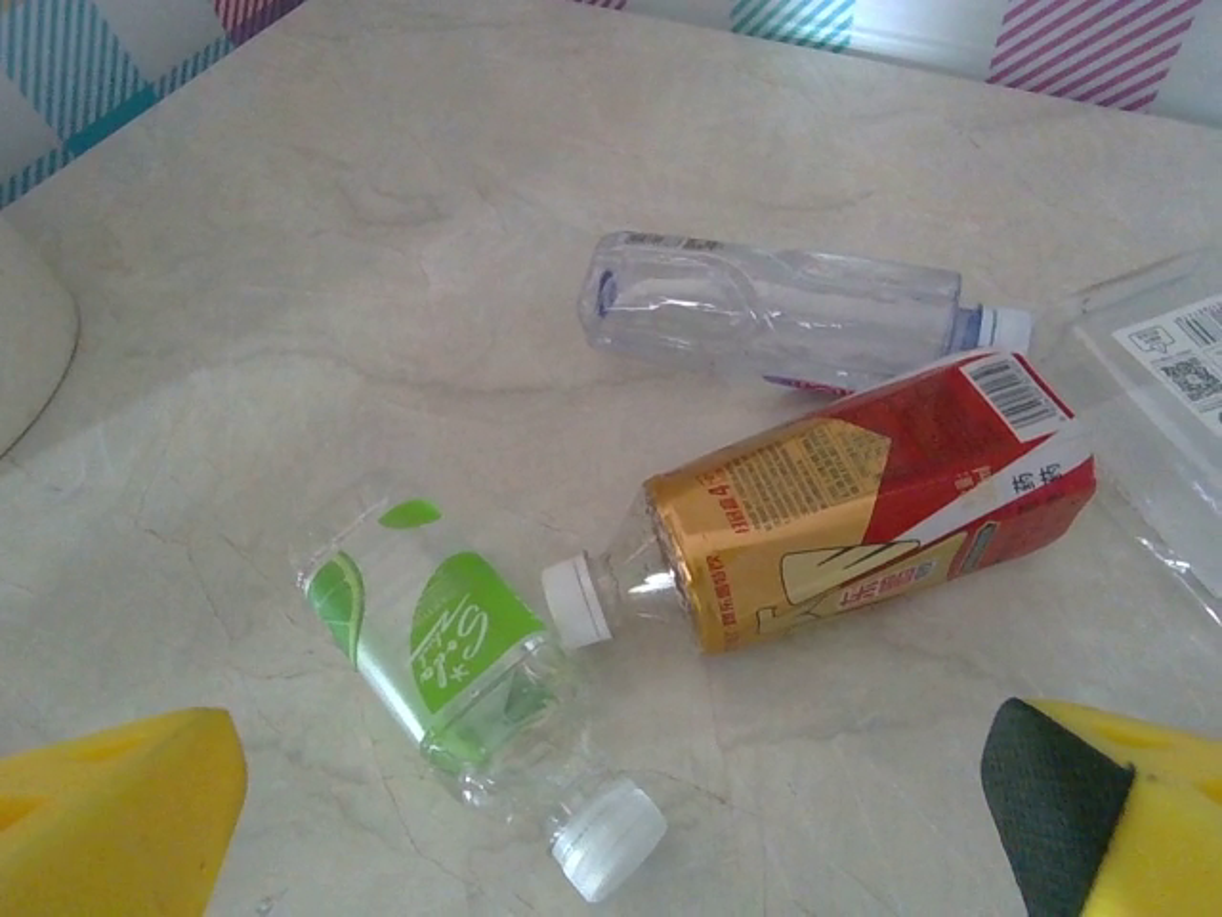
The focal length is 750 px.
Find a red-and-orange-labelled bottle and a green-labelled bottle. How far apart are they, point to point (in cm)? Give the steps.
Red-and-orange-labelled bottle: at (869, 507), depth ~ 23.3 cm
Green-labelled bottle: at (449, 660), depth ~ 23.2 cm
Gap in the image plane ~ 13.9 cm
Depth gap = 23.3 - 23.2 = 0.1 cm
Straight-line distance = sqrt(gap in the image plane**2 + depth gap**2) = sqrt(13.9**2 + 0.1**2) = 13.9 cm
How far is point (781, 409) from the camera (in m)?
0.334
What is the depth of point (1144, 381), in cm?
25.5
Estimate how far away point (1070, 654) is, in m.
0.259
